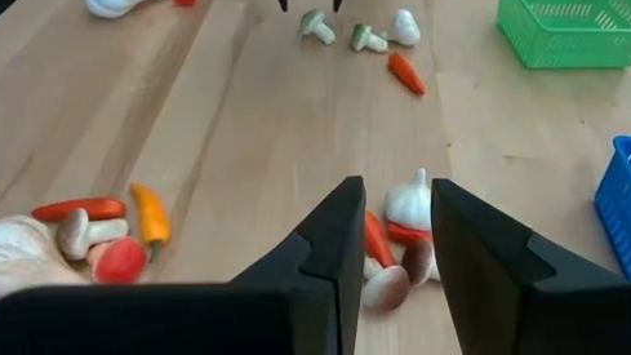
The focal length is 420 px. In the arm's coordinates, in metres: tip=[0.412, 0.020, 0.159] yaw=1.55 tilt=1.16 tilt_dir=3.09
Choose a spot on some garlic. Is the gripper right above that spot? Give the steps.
Garlic: at (410, 200)
Spot straight below the gripper: below the picture
Offset right in the picture ~ 0.036 m
Offset up in the picture ~ 0.099 m
Picture right, in the arm's axes = (cos(yaw), sin(yaw)) = (cos(1.55), sin(1.55)) = (0.021, 1.000)
Picture up, in the arm's axes = (-sin(yaw), cos(yaw)) = (-1.000, 0.021)
Move = offset right * picture right + offset up * picture up = 0.036 * (0.021, 1.000) + 0.099 * (-1.000, 0.021) = (-0.098, 0.038) m
Goal = tip + move = (0.412, 0.020) + (-0.098, 0.038) = (0.314, 0.058) m
Distance to move = sqrt((-0.098)**2 + 0.038**2) = 0.105 m
Lined up (within 0.02 m)? 0.105 >= 0.02, so no
